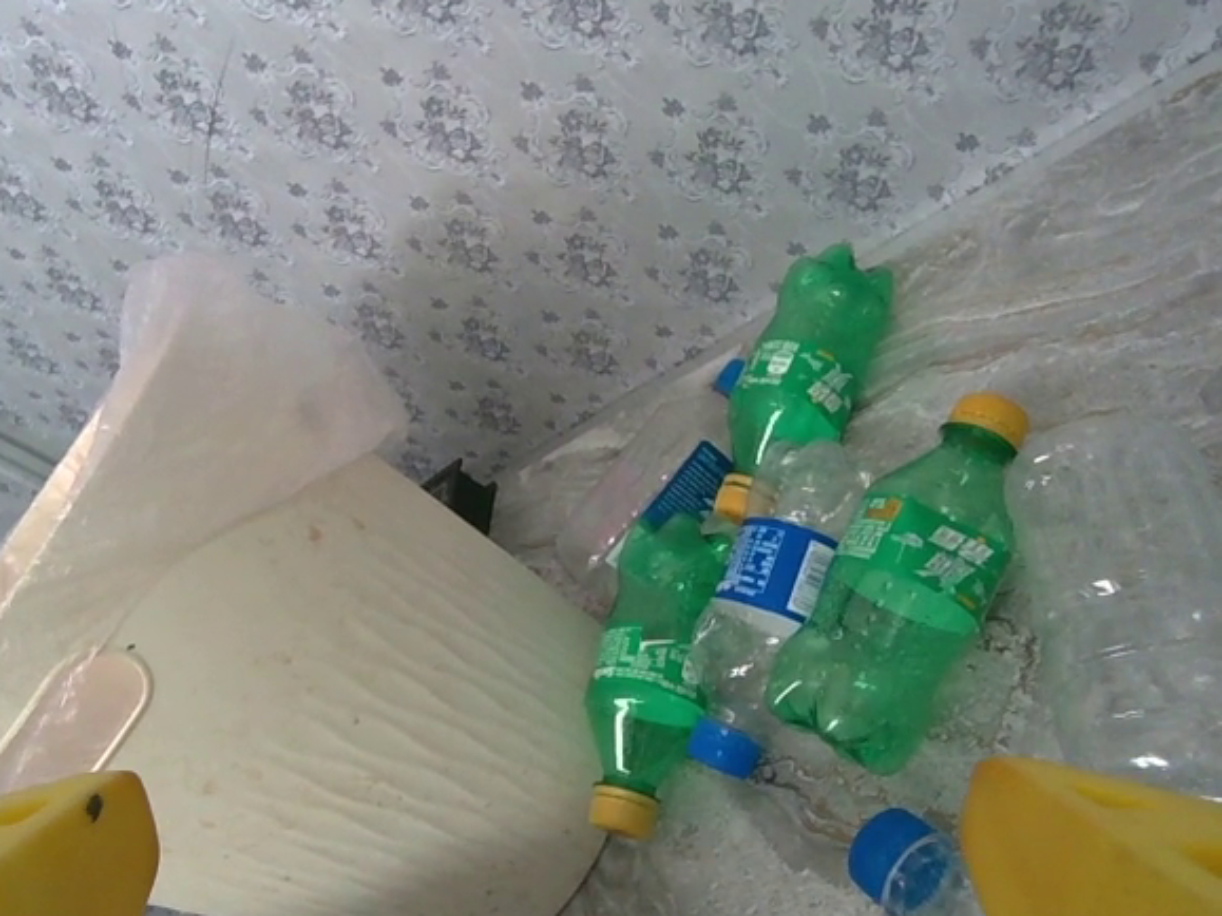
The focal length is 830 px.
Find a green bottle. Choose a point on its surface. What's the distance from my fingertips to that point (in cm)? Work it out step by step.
Where the fingertips would meet: pixel (558, 804), depth: about 9.3 cm
Green bottle: pixel (923, 554), depth: about 31.1 cm
Forward = object depth - fingertip depth = 31.1 - 9.3 = 21.8 cm
Right of the fingertips: about 14.1 cm
Down from the fingertips: about -1.2 cm
Straight-line distance = sqrt(forward^2 + right^2 + down^2) = sqrt(21.8^2 + 14.1^2 + (-1.2)^2) = 26.0 cm
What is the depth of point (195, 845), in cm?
32.2
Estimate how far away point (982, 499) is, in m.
0.322
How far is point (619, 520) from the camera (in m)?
0.483
